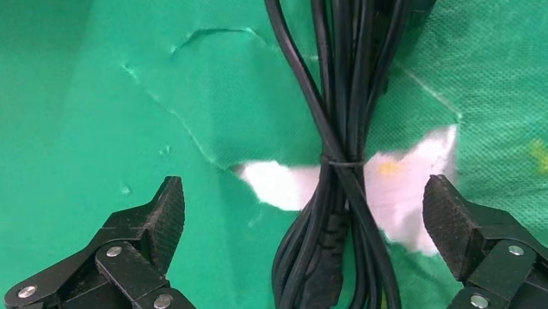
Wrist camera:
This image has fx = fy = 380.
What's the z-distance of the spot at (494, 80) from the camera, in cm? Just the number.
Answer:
19.1
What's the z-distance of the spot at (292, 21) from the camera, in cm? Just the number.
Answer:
22.6
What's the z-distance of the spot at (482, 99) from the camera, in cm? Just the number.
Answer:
19.4
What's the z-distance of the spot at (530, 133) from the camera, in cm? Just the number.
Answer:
18.8
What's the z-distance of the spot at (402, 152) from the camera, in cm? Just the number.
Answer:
21.3
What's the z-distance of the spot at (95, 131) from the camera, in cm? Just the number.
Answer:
29.7
